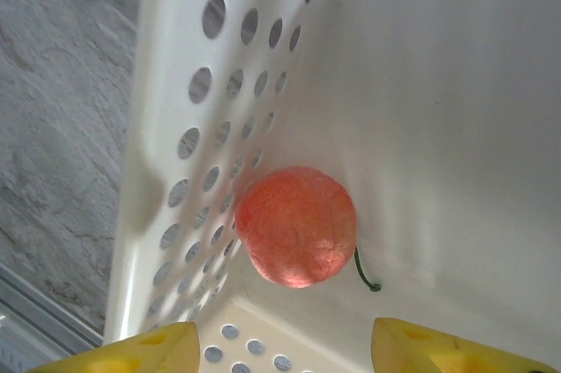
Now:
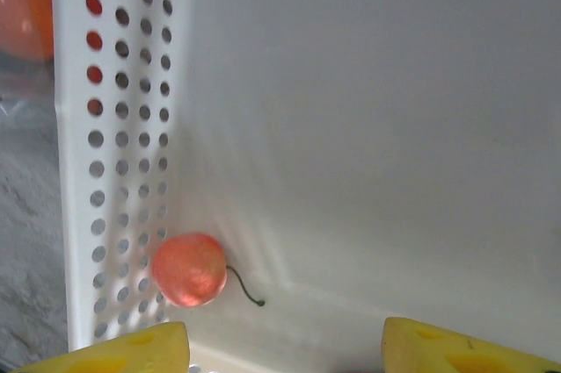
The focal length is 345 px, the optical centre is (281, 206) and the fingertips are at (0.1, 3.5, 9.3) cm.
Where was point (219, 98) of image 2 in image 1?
out of view
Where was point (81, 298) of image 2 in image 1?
[139, 270]
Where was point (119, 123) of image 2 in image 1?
out of view
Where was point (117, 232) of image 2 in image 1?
[209, 156]
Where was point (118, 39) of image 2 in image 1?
out of view
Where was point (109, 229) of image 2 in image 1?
[201, 151]
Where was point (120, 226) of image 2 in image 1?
[215, 147]
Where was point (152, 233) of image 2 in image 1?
[249, 156]
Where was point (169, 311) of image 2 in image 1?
[231, 262]
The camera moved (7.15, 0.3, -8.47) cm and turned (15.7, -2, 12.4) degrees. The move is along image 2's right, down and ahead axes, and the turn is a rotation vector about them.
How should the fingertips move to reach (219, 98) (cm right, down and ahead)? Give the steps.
In image 1: out of view, so can't triangulate
Depth ≈ 20.9 cm
Right of the camera = (x - centre x) * depth / focal length = (219 - 281) * 20.9 / 345 = -3.8 cm
Down from the camera = (y - centre y) * depth / focal length = (98 - 206) * 20.9 / 345 = -6.5 cm
Offset = (right, down, depth) - fingertips = (-3.8, -6.5, 20.9) - (0.1, 3.5, 9.3) = (-3.9, -10.0, 11.6) cm
Between the fingers? no
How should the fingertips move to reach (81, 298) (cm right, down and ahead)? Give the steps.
In image 1: (139, 270)
Lens distortion: small
With the camera's turn undone = (139, 270) rotated by (-15.7, 2, -12.4) degrees = (168, 405)
Parallax in y = 405 - 298 = 107 px
Pixels from centre = 405 - 206 = 199 px
Depth = (focal length * move down - pixels from centre * move ahead) / parallax = (345 * 0.3 - 199 * (-8.47)) / 107 = (103.5 - (-1685.53)) / 107 = 1789.03 / 107 = 16.7 cm
Right of the camera = (x - centre x) * depth / focal length = (81 - 281) * 16.7 / 345 = -9.7 cm
Down from the camera = (y - centre y) * depth / focal length = (298 - 206) * 16.7 / 345 = 4.5 cm
Offset = (right, down, depth) - fingertips = (-9.7, 4.5, 16.7) - (0.1, 3.5, 9.3) = (-9.8, 1.0, 7.4) cm
Between the fingers? no
